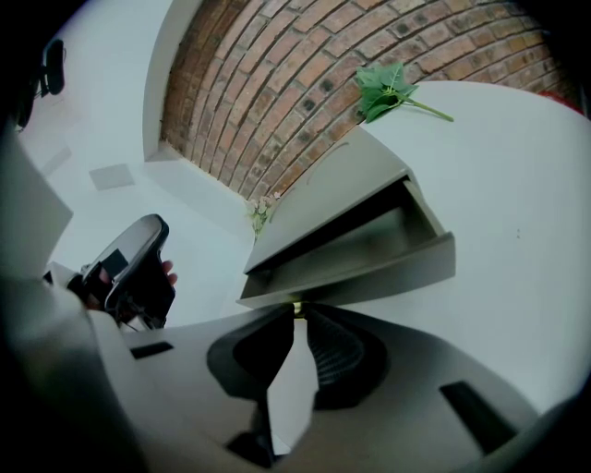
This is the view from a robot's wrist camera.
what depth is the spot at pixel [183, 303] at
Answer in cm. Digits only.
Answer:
46.3
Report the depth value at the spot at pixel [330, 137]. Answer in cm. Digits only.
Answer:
39.0
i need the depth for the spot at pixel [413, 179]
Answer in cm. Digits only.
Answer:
6.4
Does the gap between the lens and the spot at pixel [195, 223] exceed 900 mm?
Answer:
no
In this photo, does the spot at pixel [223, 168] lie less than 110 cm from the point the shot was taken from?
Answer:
yes
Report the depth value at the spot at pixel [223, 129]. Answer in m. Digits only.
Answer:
0.416
